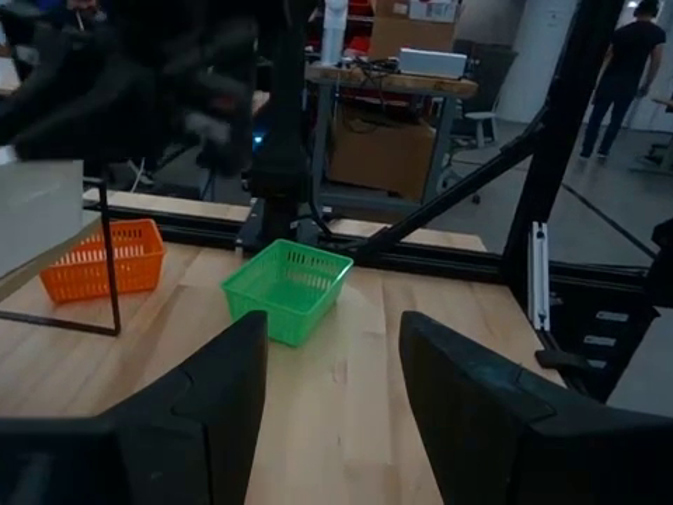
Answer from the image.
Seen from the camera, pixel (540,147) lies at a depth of 64.2 centimetres.
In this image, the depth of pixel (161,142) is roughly 26.0 centimetres.
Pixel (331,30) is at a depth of 226.0 centimetres.
